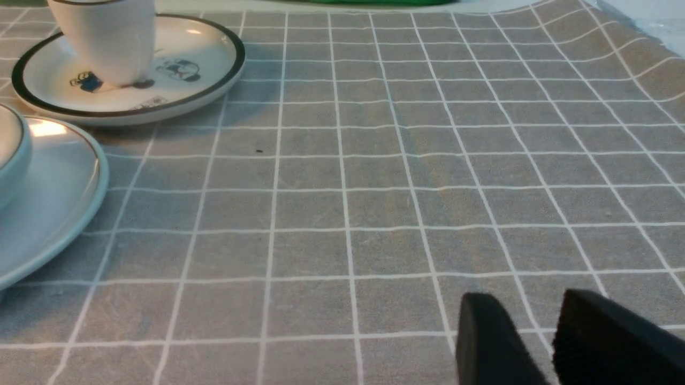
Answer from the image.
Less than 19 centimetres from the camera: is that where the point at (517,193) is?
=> No.
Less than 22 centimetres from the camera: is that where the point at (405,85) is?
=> No.
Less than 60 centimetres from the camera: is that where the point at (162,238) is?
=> Yes.
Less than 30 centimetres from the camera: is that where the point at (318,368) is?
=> Yes.
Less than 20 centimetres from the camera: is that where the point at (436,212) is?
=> No.
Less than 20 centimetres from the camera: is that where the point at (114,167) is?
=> No.
